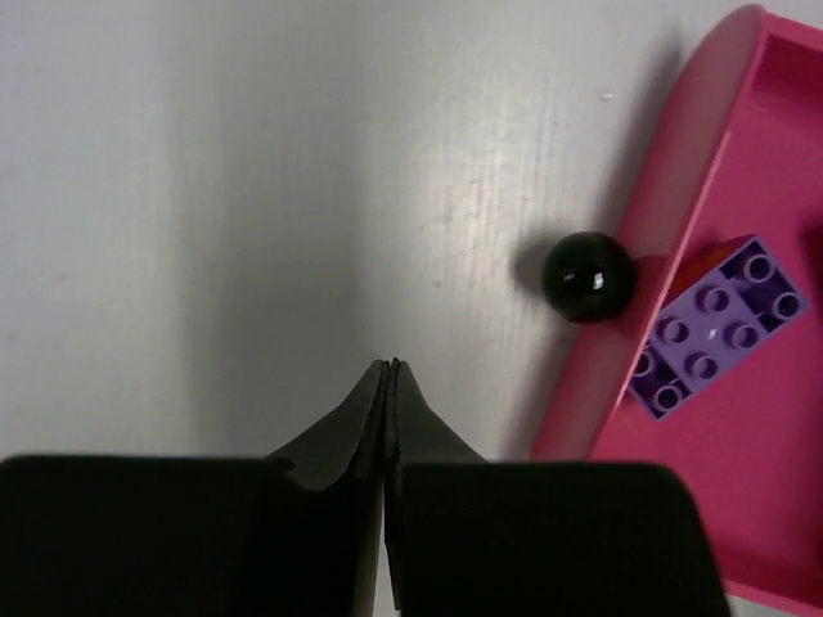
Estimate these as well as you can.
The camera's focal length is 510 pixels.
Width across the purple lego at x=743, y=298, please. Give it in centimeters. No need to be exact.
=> 3 centimeters
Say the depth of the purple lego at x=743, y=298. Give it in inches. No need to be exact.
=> 7 inches
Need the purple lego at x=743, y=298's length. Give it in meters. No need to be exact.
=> 0.06 meters
